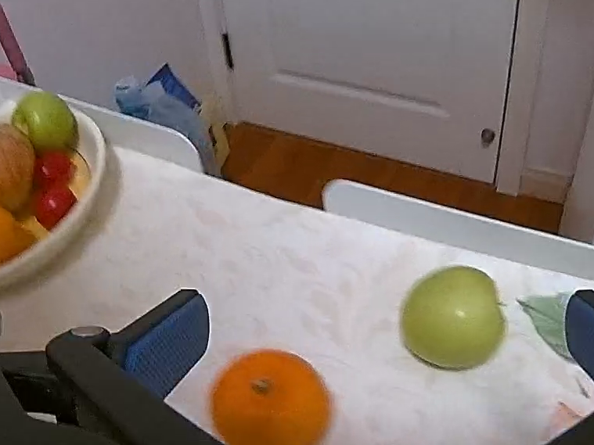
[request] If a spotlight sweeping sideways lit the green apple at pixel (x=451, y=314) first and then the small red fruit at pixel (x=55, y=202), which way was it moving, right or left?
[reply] Left
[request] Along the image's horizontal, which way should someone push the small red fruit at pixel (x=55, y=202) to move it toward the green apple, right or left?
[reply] Right
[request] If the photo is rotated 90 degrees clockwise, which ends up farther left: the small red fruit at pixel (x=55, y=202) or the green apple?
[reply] The green apple
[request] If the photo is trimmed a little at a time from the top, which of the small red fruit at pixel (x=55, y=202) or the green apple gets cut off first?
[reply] The small red fruit
